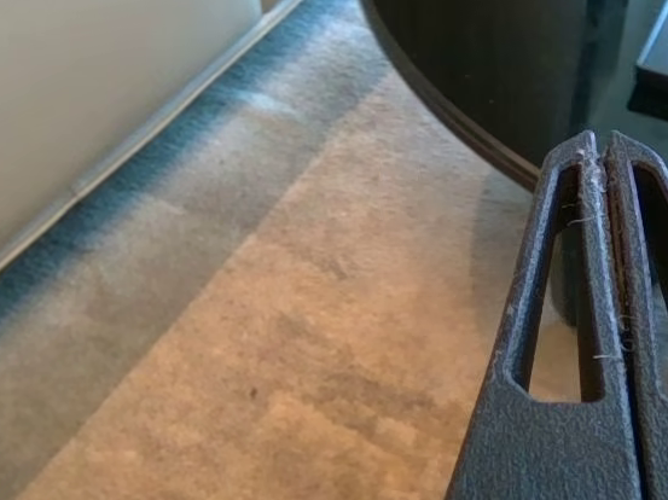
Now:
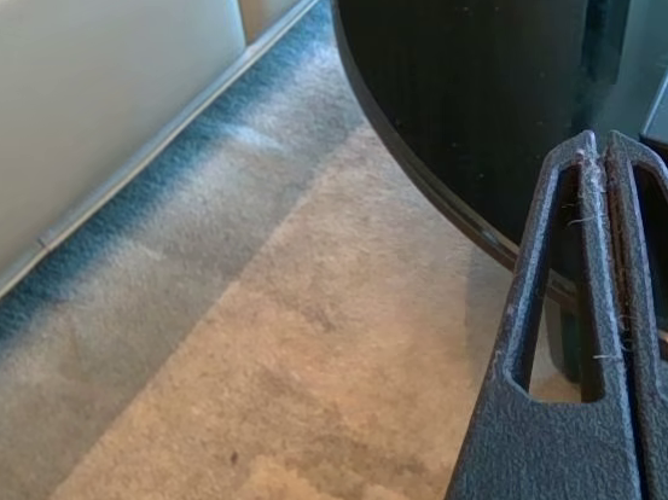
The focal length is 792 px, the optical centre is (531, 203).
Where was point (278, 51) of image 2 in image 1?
[289, 23]
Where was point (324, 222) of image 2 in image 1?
[336, 181]
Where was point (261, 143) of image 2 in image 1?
[275, 108]
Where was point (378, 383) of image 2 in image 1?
[389, 327]
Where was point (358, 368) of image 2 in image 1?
[369, 314]
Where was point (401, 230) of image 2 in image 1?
[410, 188]
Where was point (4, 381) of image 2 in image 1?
[34, 323]
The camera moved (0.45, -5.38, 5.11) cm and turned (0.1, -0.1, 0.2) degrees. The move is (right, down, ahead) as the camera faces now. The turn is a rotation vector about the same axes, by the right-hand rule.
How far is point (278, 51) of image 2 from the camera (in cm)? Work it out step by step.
In image 1: (289, 23)
Lens distortion: small
With the camera's turn undone = (289, 23) rotated by (-0.1, 0.1, -0.2) degrees = (290, 25)
Shift in y = 25 − 51 = -26 px
Pixels from centre = 25 − 203 = -178 px
Depth = (focal length × move down − pixels from centre × move ahead) ÷ shift = (792 × (-5.38) − (-178) × 5.11) ÷ (-26) = (-4260.96 − (-909.58)) ÷ (-26) = -3351.38 ÷ (-26) = 128.9 cm
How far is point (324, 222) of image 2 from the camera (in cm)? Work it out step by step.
In image 1: (336, 181)
Lens distortion: small
With the camera's turn undone = (336, 181) rotated by (-0.1, 0.1, -0.2) degrees = (337, 183)
Shift in y = 183 − 222 = -39 px
Pixels from centre = 183 − 203 = -20 px
Depth = (focal length × move down − pixels from centre × move ahead) ÷ shift = (792 × (-5.38) − (-20) × 5.11) ÷ (-39) = (-4260.96 − (-102.2)) ÷ (-39) = -4158.76 ÷ (-39) = 106.6 cm
